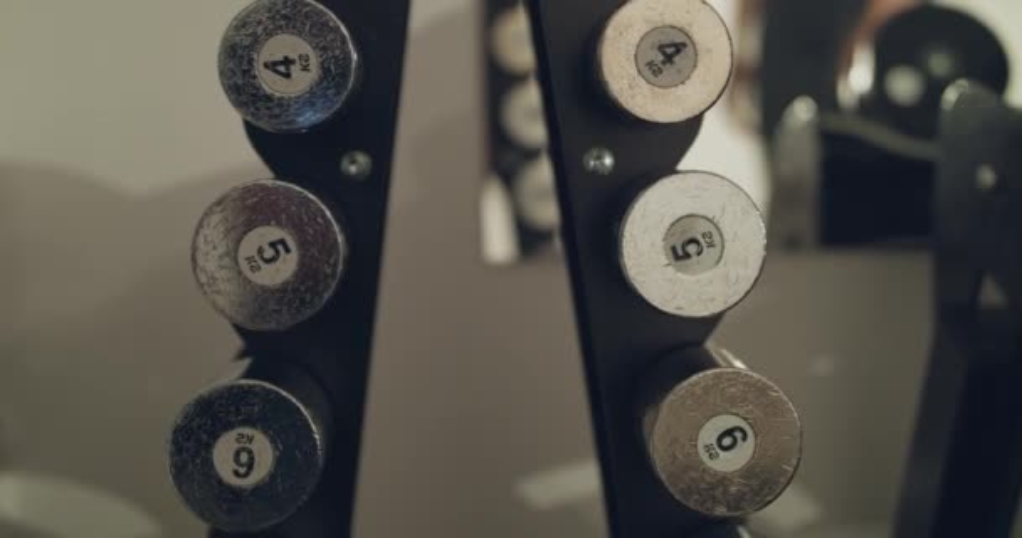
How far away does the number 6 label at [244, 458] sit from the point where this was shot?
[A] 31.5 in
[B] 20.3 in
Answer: [B] 20.3 in
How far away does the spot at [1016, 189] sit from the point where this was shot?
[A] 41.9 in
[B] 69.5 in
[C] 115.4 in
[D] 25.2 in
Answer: [D] 25.2 in
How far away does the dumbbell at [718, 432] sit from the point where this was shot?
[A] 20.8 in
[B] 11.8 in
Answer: [A] 20.8 in
